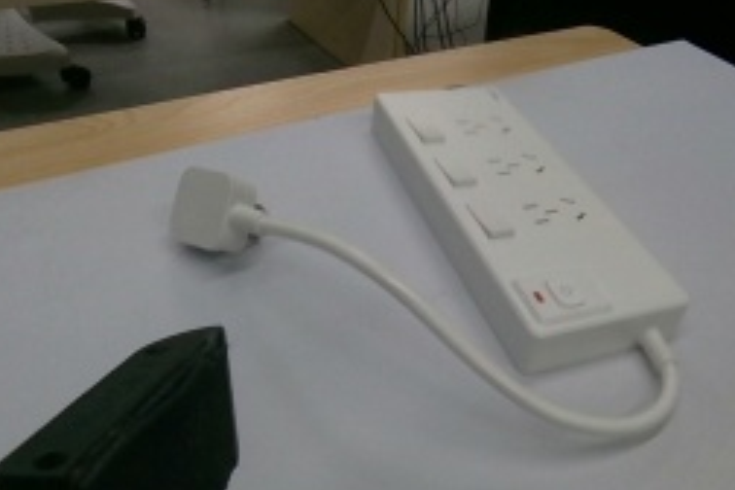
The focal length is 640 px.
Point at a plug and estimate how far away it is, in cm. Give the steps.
Pixel: (211, 196)
Edges: (209, 250), (222, 172)
Size in the image = sqrt((222 - 209)^2 + (250 - 172)^2) = 79 px
Real size: about 3.6 cm
Distance = focal length * real size / size in the image = 640 * 3.6 / 79 = 29.2 cm
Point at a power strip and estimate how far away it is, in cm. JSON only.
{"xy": [570, 287], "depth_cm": 28.3}
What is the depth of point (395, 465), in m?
0.238
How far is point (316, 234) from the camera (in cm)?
26.1
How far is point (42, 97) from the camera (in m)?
1.577
